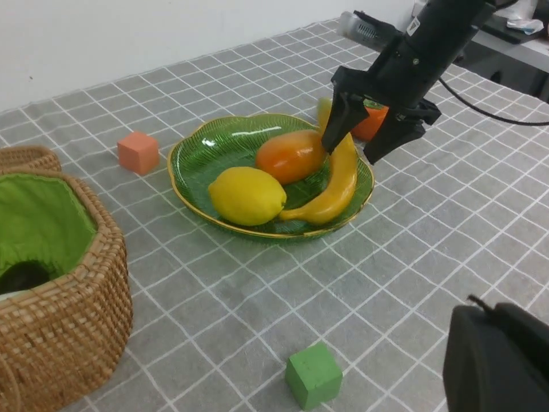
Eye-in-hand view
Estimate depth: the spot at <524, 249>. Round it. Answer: About 61 centimetres
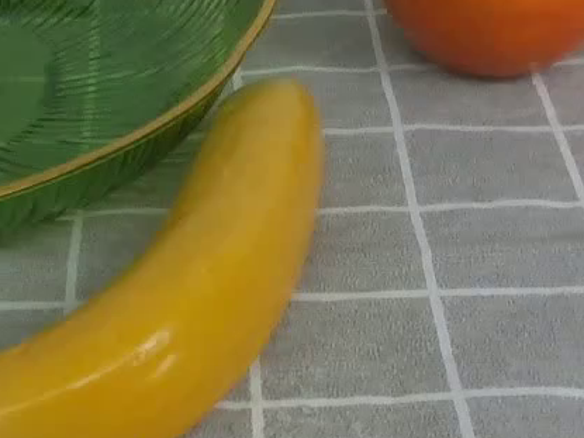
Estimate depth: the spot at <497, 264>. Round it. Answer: About 35 centimetres
